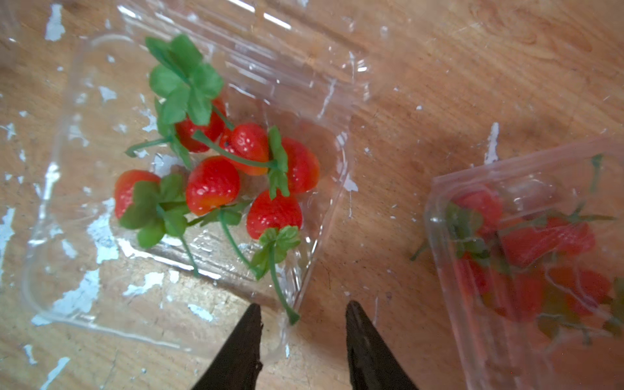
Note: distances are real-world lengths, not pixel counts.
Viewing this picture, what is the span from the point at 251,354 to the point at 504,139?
173 mm

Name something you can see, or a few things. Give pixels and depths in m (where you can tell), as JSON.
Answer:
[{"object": "closed container", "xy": [506, 182]}, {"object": "open container", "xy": [77, 263], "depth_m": 0.114}]

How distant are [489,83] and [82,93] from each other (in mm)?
234

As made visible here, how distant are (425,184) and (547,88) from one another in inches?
3.92

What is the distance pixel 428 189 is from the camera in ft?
0.422

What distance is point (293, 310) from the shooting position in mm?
121

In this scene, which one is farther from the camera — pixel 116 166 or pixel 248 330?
pixel 116 166

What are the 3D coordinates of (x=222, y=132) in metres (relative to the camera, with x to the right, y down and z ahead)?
(-0.042, -0.027, 0.111)

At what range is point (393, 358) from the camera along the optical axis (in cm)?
6.6

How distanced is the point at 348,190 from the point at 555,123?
5.43 inches

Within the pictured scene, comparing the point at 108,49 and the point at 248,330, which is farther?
the point at 108,49

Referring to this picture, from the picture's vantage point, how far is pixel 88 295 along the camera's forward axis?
0.114 metres

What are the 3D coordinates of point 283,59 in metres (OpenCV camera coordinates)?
(-0.012, -0.070, 0.126)

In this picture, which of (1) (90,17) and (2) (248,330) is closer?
(2) (248,330)

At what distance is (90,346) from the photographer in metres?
0.113

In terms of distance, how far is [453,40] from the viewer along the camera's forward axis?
134mm

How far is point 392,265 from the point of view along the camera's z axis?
12.6 cm

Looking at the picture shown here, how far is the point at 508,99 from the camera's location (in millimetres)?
135
